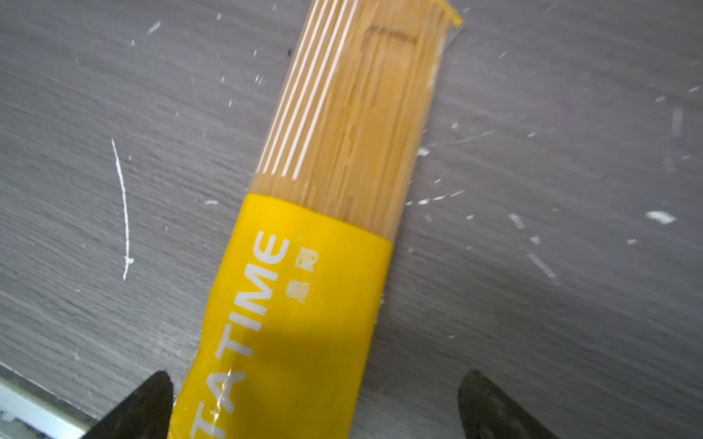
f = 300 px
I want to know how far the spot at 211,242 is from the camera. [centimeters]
Its depth is about 15.6 cm.
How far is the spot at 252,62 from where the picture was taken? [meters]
Roughly 0.178 m.
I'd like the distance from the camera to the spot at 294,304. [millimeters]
Close to 125 mm.
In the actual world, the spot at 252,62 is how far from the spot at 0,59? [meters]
Around 0.165 m.
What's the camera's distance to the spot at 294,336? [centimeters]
It's about 12.3 cm away.
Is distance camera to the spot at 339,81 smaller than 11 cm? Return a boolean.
false
